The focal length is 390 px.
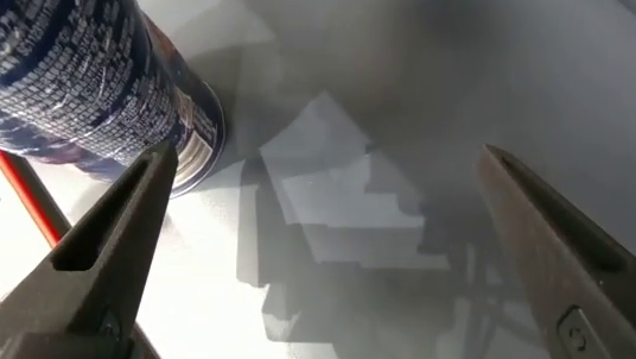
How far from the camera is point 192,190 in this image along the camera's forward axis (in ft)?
0.628

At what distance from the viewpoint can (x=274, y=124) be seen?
20.0 centimetres

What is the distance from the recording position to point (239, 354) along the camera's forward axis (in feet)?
0.581

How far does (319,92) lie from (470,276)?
0.117 m

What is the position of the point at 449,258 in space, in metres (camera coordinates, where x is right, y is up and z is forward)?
(0.062, -0.038, 0.188)

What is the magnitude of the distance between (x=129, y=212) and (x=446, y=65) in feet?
0.590

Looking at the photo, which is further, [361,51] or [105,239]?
[361,51]

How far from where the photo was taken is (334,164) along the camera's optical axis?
0.197 metres

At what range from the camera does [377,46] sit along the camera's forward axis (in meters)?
0.210

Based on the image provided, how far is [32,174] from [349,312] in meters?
0.169

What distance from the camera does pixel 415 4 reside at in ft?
0.708

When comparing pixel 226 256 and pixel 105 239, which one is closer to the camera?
pixel 105 239

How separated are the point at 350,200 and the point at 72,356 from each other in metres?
0.145

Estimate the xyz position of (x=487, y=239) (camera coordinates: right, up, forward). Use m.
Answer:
(0.081, -0.029, 0.191)

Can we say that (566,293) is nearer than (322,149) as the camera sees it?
Yes

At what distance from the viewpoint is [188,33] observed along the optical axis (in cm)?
20.9

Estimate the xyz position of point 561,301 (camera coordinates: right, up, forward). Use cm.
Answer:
(5.2, -2.6, 8.6)

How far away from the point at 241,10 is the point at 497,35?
143mm

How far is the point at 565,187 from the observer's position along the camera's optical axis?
7.78 inches

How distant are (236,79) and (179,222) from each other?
3.19 inches

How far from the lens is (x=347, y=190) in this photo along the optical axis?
194 mm
